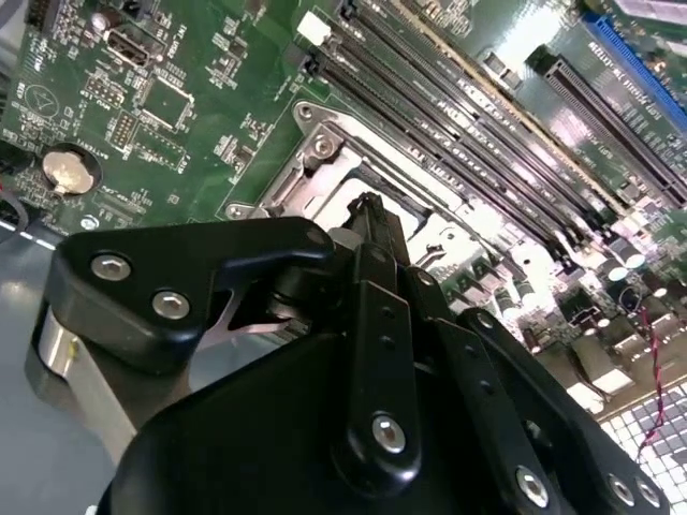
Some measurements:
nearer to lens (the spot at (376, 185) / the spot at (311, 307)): spot at (311, 307)
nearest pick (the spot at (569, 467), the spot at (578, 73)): spot at (569, 467)
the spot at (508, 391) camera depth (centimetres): 10.4
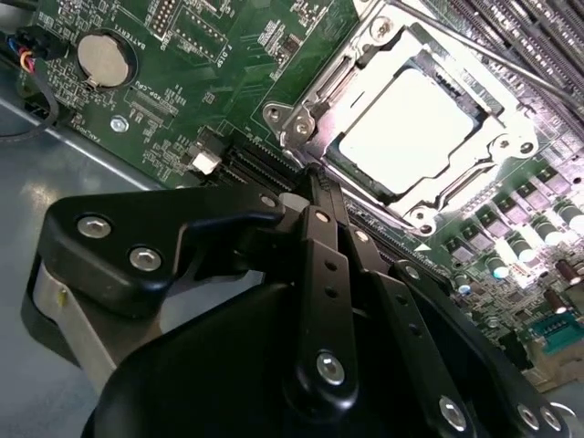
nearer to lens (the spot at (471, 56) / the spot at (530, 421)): spot at (530, 421)
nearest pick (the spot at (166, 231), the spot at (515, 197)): spot at (166, 231)
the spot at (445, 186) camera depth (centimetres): 16.4
